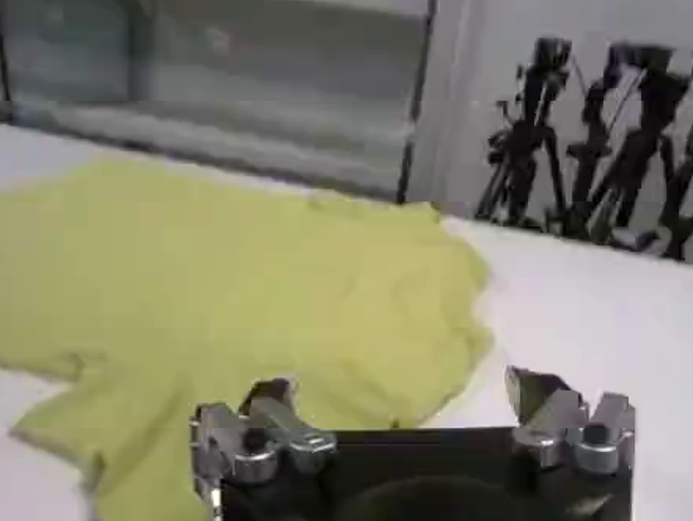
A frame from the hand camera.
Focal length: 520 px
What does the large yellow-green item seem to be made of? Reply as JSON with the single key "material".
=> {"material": "fabric"}
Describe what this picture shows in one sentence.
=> A yellow-green T-shirt lies spread on a white table in front of an open robot gripper, with black tripod-like stands in the background.
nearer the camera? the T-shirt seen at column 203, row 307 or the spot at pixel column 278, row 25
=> The T-shirt seen at column 203, row 307.
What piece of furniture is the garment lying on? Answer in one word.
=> Table
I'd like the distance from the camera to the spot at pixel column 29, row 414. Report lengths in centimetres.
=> About 25.0 cm.
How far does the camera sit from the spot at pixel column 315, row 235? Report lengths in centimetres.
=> About 46.1 cm.
